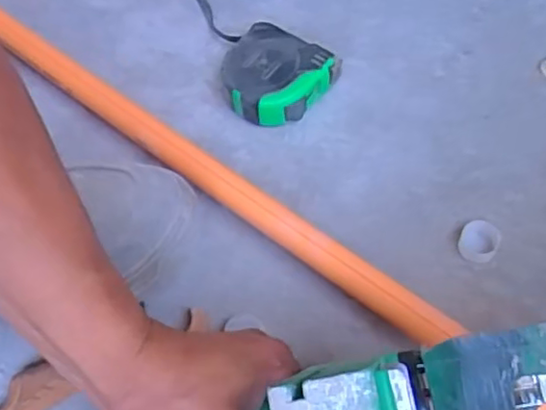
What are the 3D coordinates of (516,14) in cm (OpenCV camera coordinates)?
(22.0, -17.2, 57.4)

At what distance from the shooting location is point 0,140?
0.907ft

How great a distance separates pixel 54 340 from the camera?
313 millimetres

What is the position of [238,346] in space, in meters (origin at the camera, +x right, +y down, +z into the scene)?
(-0.019, 0.077, 0.350)

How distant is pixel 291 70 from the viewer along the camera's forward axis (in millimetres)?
521

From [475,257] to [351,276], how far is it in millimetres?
99

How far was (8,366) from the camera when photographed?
46.7cm

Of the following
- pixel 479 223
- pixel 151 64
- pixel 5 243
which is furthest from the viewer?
pixel 151 64

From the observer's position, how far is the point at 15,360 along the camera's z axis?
0.468 m

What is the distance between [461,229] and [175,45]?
0.303 meters

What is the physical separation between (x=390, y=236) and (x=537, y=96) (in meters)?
0.180

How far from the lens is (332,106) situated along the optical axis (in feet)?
1.784

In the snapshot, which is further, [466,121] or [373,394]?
[466,121]

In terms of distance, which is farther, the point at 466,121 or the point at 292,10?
the point at 292,10

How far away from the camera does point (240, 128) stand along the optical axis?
543mm

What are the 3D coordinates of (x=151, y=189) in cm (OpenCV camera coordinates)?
(-7.6, -1.0, 40.9)

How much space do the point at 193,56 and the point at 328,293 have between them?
0.257m

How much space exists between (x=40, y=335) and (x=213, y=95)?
0.297 metres

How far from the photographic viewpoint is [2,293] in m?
0.304

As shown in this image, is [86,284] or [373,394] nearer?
[373,394]

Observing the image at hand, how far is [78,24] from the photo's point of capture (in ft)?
2.010

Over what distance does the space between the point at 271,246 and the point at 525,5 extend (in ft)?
1.079

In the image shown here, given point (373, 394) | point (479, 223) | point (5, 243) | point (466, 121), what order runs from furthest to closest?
point (466, 121)
point (479, 223)
point (5, 243)
point (373, 394)
